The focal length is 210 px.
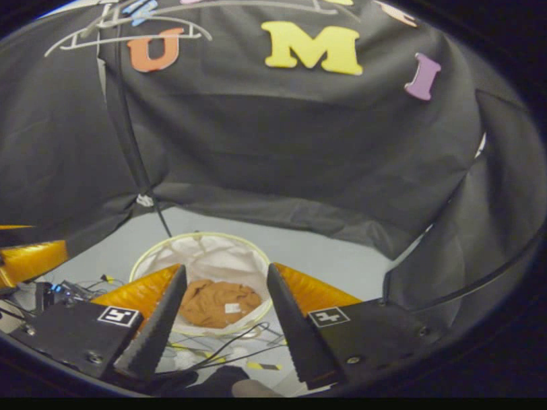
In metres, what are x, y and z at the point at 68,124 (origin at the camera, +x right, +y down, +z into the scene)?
(-0.787, -0.398, 0.410)

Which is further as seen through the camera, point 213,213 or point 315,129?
point 213,213

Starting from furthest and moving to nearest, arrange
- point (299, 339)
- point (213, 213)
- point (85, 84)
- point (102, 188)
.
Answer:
point (213, 213) → point (102, 188) → point (85, 84) → point (299, 339)

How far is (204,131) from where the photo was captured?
815mm

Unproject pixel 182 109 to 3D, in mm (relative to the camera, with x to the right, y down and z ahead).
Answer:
(-358, -468, 708)

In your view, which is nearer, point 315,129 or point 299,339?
point 299,339

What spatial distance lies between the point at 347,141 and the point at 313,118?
179 mm

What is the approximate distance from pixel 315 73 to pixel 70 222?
154.0 centimetres

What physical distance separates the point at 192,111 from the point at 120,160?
1.381 feet

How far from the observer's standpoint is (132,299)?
8.1 centimetres

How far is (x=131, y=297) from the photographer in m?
0.08

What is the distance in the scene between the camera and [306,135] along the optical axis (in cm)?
81.4

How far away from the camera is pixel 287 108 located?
72.4 cm

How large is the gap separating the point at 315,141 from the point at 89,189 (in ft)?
3.68

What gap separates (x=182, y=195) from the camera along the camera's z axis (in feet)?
3.46

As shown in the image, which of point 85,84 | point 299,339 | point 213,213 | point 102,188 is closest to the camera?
point 299,339

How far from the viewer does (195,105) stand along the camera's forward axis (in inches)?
27.51

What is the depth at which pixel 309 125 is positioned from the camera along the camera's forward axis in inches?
30.37

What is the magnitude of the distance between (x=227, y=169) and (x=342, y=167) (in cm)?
56.8

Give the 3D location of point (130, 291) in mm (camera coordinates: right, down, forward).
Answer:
(-82, 61, 89)

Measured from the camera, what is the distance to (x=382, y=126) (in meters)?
0.64

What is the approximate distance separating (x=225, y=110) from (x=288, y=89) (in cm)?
28.1
